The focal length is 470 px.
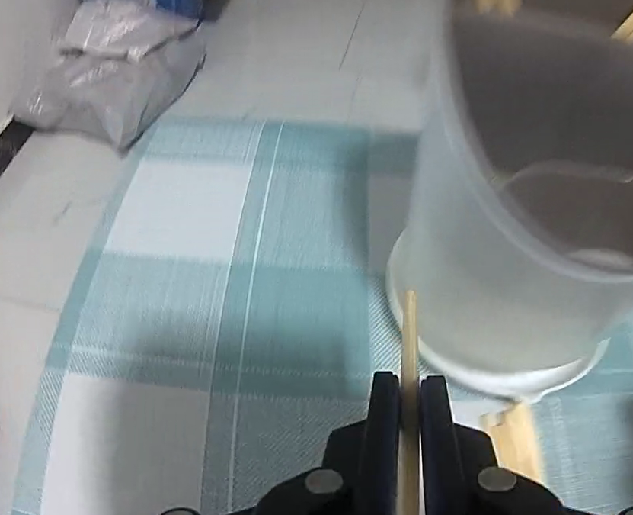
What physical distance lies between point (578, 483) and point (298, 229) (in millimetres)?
208

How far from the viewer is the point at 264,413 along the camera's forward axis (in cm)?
21.0

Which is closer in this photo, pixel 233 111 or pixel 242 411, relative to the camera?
pixel 242 411

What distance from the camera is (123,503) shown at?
7.06 inches

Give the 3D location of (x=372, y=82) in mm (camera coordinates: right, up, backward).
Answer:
(129, 445, -1131)

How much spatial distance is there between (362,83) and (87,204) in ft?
2.323

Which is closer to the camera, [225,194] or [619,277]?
[619,277]

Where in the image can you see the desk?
[161, 288]

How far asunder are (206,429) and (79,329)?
0.092 m

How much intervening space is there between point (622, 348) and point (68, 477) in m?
0.306

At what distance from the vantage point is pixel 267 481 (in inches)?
7.49

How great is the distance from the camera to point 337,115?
40.86 inches

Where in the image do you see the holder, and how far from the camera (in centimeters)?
[566, 211], 15.4 centimeters

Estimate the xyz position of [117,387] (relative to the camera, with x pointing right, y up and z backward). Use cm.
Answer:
(-10.1, -6.2, -21.3)

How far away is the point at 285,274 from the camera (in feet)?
0.847

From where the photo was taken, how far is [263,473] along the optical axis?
0.632 ft

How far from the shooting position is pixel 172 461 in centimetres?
19.4

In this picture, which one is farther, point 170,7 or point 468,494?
point 170,7

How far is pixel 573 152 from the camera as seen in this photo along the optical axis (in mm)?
174
